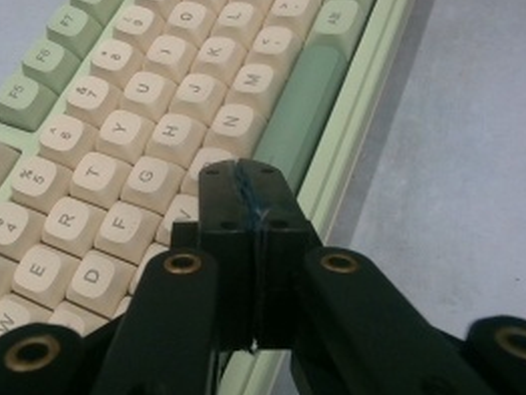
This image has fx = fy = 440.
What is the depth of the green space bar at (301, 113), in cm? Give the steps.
True size: about 1.7 cm
Edge pixels: (278, 103), (324, 123)
Apparent size = sqrt((324 - 278)^2 + (123 - 103)^2) = 50 px
Distance from the camera = focal length * true size / apparent size = 440 * 1.7 / 50 = 15.0 cm
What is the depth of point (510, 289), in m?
0.135
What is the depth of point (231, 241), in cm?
8.5
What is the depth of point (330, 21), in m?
0.160
